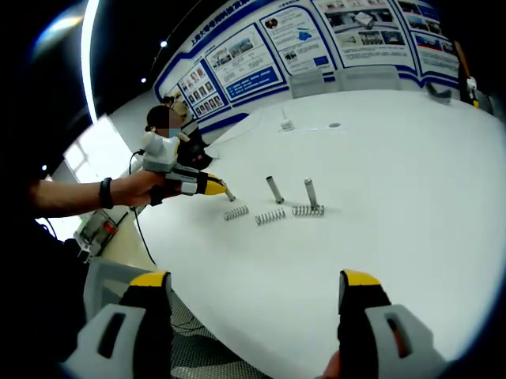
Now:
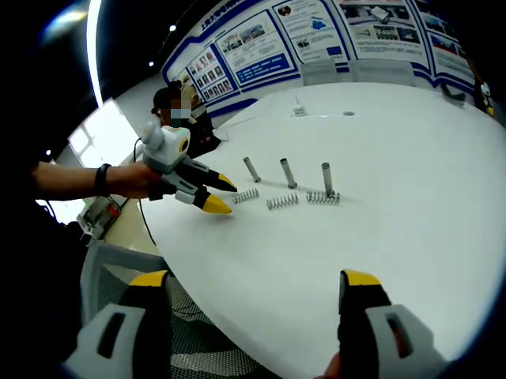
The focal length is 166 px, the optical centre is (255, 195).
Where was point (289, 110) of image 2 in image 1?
[277, 125]
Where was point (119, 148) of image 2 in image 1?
[114, 164]
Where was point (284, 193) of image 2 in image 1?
[271, 209]
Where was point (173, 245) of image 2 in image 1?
[170, 262]
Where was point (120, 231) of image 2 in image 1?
[117, 250]
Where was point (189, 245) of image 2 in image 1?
[185, 261]
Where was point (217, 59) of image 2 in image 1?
[207, 75]
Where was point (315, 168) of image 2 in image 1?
[300, 183]
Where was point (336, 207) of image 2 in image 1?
[322, 219]
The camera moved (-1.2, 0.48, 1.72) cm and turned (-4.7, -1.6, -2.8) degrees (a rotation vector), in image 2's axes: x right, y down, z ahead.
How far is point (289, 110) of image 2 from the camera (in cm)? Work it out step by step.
Same point in image 1: (277, 125)
Lens distortion: too large to triangulate
Estimated depth ~ 61.4 cm
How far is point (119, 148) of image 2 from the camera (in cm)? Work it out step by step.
Same point in image 1: (114, 164)
Lens distortion: too large to triangulate
Estimated depth ~ 304.3 cm
